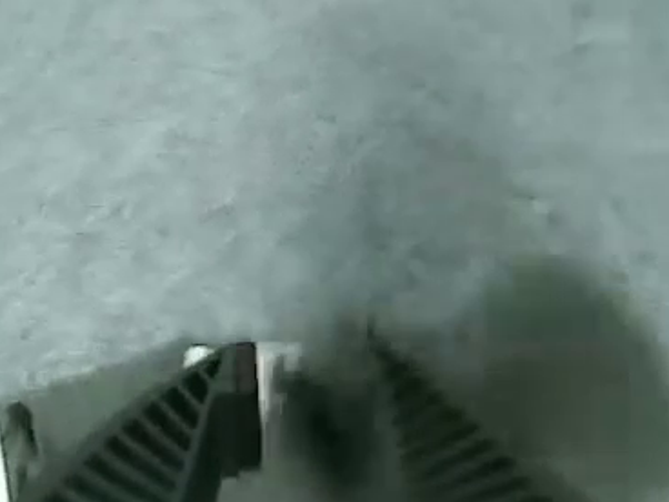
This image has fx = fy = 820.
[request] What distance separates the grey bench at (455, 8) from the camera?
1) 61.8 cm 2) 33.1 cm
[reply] 2
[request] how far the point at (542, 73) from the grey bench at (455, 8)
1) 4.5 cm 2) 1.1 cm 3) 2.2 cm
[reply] 1
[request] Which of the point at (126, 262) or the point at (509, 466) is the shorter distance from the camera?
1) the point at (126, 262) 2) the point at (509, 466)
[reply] 2
